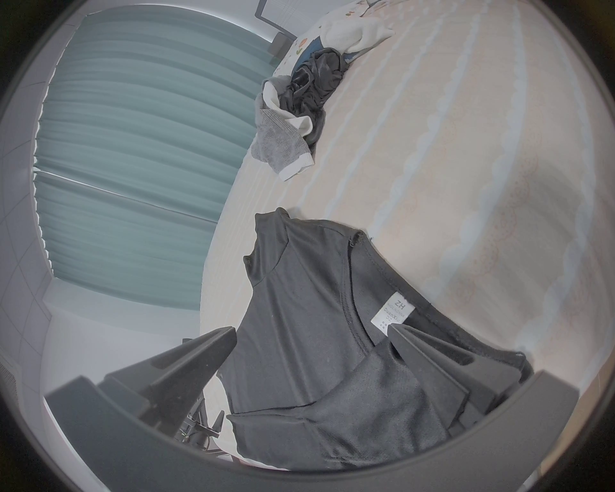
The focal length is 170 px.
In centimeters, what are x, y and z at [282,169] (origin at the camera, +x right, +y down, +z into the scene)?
(-5.1, -16.1, 33.0)

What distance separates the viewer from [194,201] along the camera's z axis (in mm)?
1381

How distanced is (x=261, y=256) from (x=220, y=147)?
1397 millimetres

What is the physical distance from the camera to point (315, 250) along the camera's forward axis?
208mm

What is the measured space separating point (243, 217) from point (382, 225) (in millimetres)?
529

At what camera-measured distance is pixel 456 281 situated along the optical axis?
9.1 centimetres

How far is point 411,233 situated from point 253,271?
0.992 ft

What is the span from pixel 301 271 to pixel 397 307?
0.137m

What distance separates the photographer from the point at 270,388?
8.65 inches

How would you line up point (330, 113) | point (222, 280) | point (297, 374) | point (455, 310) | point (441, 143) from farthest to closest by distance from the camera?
point (222, 280)
point (330, 113)
point (297, 374)
point (441, 143)
point (455, 310)

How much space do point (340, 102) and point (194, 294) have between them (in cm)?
264.5

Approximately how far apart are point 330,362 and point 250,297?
256 mm

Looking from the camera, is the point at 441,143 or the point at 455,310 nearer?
the point at 455,310

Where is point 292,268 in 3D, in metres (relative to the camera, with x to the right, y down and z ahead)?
(-0.021, 0.033, 0.246)

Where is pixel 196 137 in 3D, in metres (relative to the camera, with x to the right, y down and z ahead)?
(-0.922, -0.910, 1.074)

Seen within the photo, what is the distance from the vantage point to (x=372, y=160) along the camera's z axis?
0.576ft

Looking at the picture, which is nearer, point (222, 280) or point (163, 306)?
point (222, 280)

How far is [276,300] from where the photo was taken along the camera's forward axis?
26.0cm

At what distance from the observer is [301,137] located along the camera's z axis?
0.872ft

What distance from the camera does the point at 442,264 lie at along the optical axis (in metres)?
0.103

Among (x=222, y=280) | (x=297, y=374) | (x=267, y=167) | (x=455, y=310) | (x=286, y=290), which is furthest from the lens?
(x=222, y=280)

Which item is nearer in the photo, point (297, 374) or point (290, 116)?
point (297, 374)

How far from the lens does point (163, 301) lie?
6.111ft
